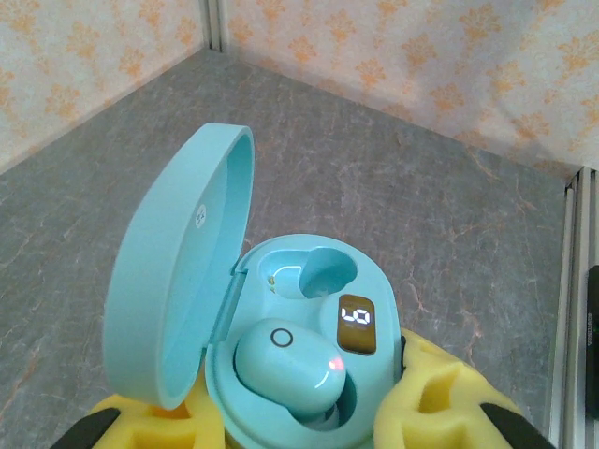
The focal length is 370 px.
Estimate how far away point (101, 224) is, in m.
0.454
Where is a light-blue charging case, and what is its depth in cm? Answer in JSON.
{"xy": [183, 298], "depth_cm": 7.6}
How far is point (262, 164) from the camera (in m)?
0.544
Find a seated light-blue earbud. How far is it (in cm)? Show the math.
Location: (287, 364)
Endpoints: (242, 336), (339, 395)
Size in the image = sqrt((339 - 242)^2 + (395 - 336)^2) = 114 px
Physical size: about 2.1 cm
Depth = focal length * physical size / size in the image = 370 * 2.1 / 114 = 6.8 cm
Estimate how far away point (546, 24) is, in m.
0.505
